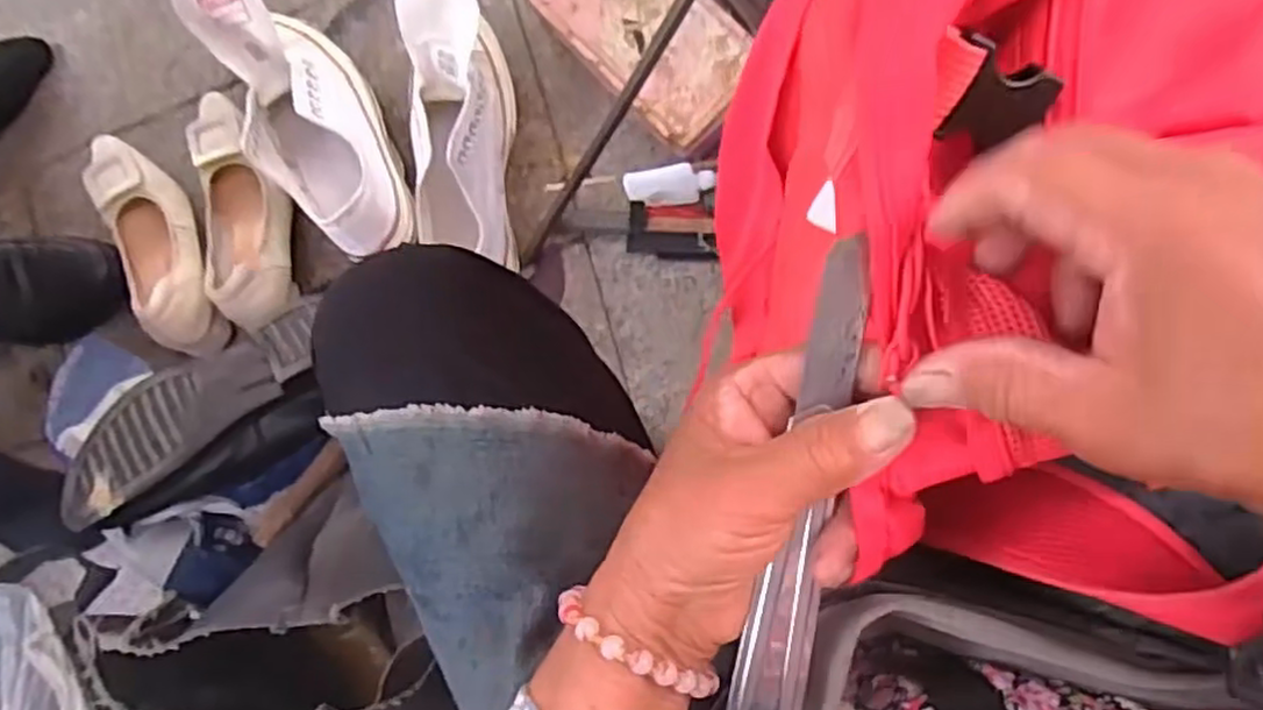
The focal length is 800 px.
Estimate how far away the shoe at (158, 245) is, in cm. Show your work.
Edges: (110, 135), (198, 356)
True size parallel to the image plane ≈ 23.9 cm
Size in the image = √((198 − 110)² + (356 − 135)²) = 238 px
Depth = focal length × true size / size in the image = 800 × 23.9 / 238 = 80.3 cm
